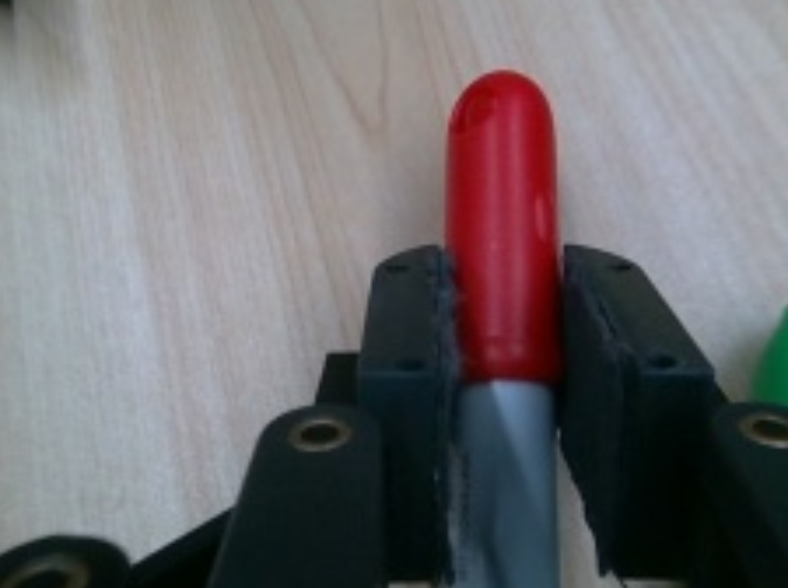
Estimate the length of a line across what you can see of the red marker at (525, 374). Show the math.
Physical span ~ 1.0 cm
Edges: (467, 374), (558, 374)
Span in pixels = 558 - 467 = 91 px
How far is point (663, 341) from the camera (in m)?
0.073
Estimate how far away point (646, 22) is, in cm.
14.5
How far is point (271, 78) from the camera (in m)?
0.137
